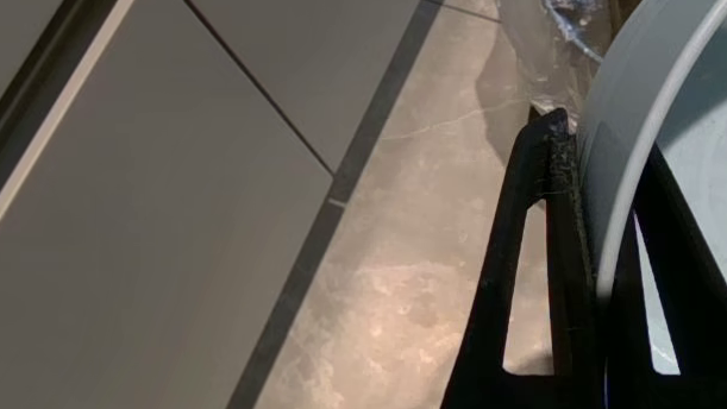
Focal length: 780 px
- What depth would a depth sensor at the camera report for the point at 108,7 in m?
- ~0.391 metres
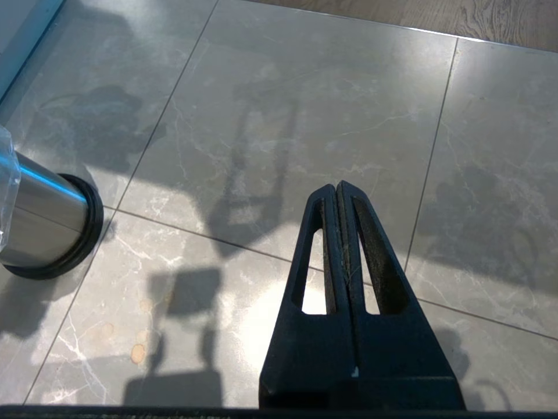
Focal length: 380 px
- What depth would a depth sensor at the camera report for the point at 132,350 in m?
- ~0.705 metres
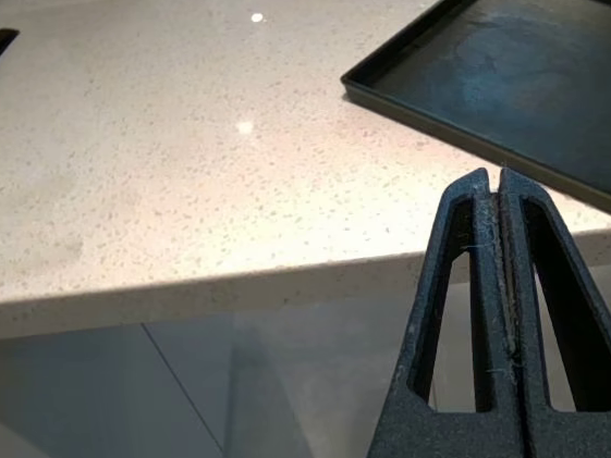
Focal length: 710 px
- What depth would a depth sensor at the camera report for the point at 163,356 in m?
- ~0.960 metres
